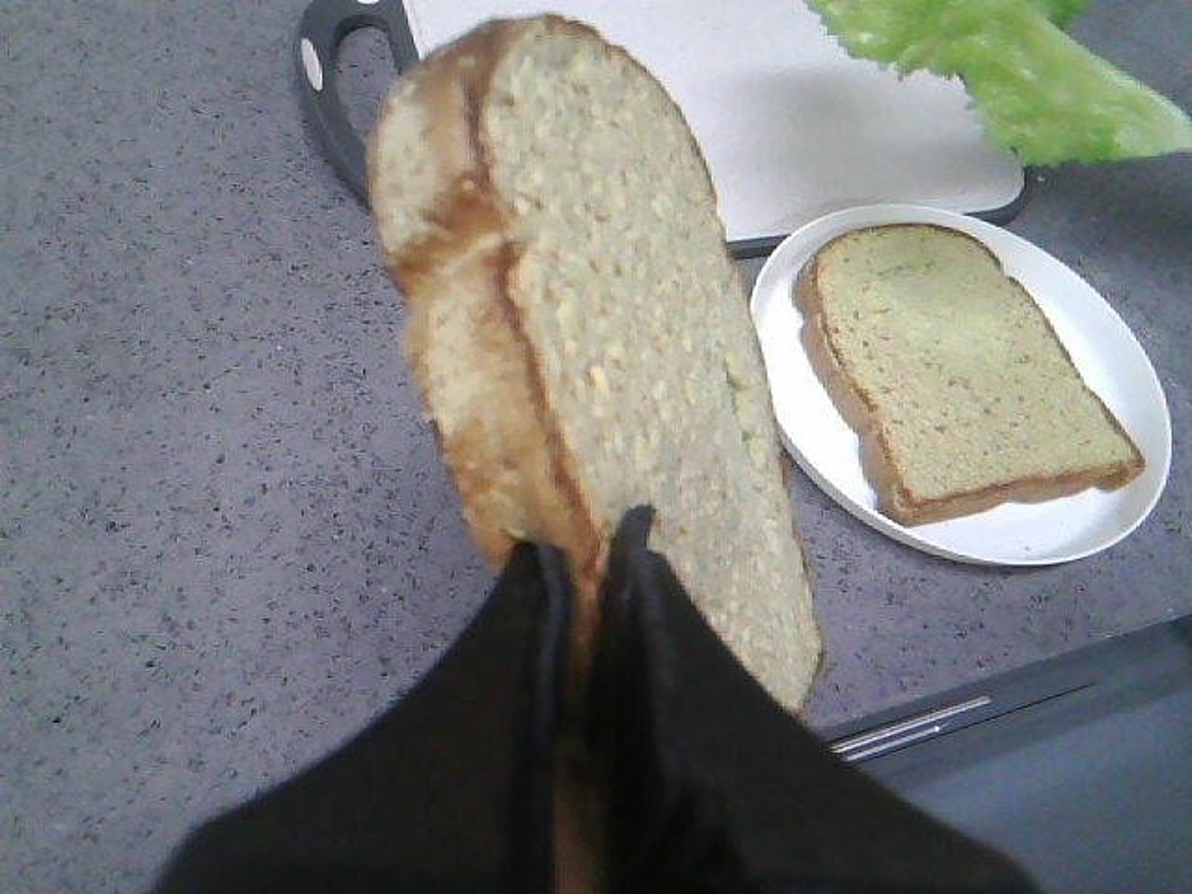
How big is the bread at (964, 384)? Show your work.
Real size ≈ 13.8 cm
Opposite edges: (890, 225), (1018, 500)
Apparent size = √((1018 − 890)² + (500 − 225)²) = 303 px
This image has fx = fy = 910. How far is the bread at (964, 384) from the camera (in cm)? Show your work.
Distance from the camera = focal length × real size ÷ apparent size = 910 × 13.8 ÷ 303 = 41.4 cm
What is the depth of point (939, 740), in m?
0.32
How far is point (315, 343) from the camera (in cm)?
36.7
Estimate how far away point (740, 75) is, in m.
0.49
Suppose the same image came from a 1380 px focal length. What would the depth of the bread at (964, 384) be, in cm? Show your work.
Distance from the camera = focal length × real size ÷ apparent size = 1380 × 13.8 ÷ 303 = 62.9 cm
